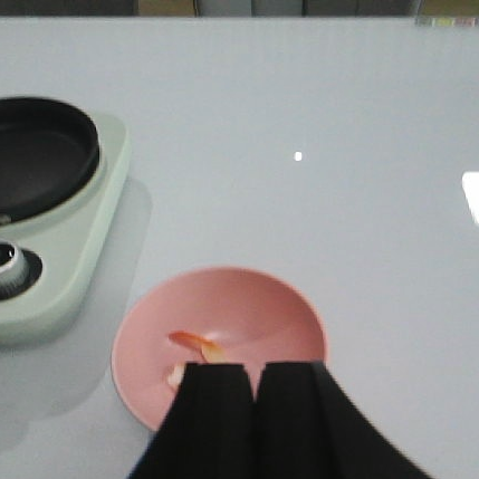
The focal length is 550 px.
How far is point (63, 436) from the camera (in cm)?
37.0
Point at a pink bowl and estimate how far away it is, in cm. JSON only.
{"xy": [251, 313], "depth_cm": 39.7}
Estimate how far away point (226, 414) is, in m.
0.10
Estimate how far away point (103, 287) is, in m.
0.46
